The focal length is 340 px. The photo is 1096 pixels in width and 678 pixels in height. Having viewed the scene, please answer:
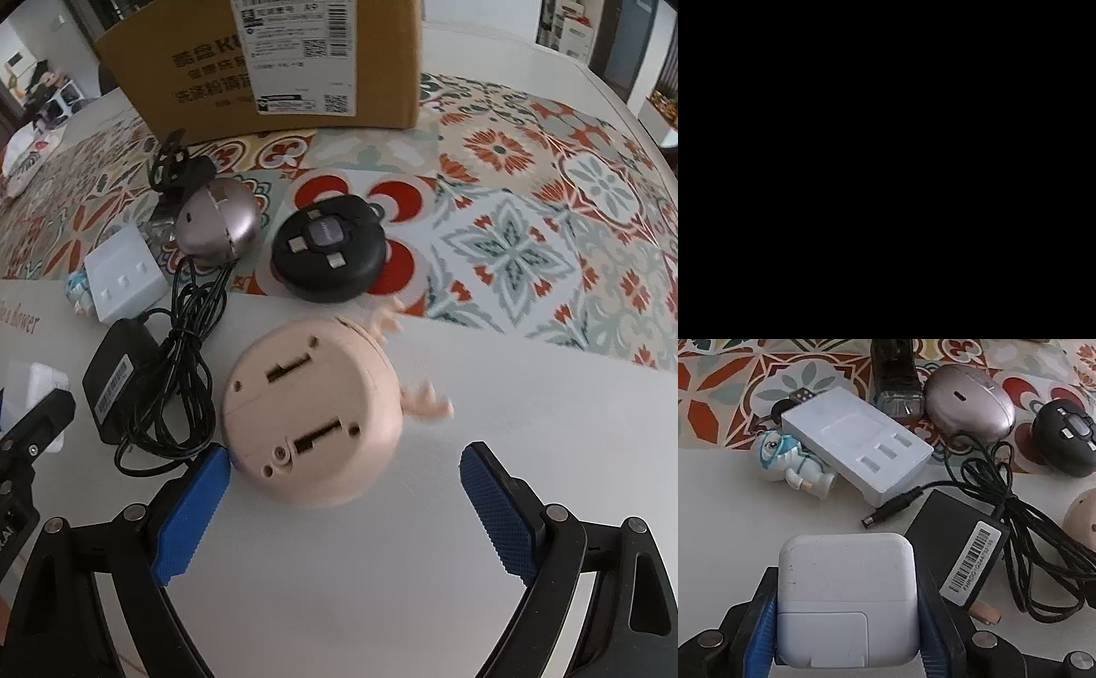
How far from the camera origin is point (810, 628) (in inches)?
3.61

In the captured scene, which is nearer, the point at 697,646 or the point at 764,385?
the point at 697,646

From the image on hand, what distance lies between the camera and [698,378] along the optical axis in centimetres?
21.9

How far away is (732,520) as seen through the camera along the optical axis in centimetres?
17.0

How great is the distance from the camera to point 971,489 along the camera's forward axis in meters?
0.180

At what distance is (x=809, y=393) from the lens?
213mm

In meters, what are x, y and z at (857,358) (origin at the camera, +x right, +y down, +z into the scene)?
(-0.020, -0.113, 0.236)

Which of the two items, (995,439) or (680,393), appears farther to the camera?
(680,393)

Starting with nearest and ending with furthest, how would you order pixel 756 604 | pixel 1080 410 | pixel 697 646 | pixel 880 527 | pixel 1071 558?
pixel 697 646 < pixel 756 604 < pixel 1071 558 < pixel 880 527 < pixel 1080 410

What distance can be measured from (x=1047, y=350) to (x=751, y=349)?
263 millimetres

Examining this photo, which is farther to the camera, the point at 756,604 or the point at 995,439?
the point at 995,439

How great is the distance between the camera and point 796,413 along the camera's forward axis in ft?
0.583

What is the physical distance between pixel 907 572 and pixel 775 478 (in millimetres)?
101

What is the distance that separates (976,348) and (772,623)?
0.255 meters

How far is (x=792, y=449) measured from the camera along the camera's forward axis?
165 mm

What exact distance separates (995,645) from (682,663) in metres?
0.075

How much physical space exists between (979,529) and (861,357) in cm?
16.5

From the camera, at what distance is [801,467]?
0.545 ft

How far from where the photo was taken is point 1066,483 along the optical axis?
198mm

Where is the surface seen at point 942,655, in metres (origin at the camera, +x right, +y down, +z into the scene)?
(0.014, 0.036, 0.077)

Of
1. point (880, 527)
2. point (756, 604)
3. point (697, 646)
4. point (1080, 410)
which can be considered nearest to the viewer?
point (697, 646)

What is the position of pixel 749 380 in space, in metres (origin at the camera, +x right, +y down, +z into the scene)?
(-0.100, -0.094, 0.220)

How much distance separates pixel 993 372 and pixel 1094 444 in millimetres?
99
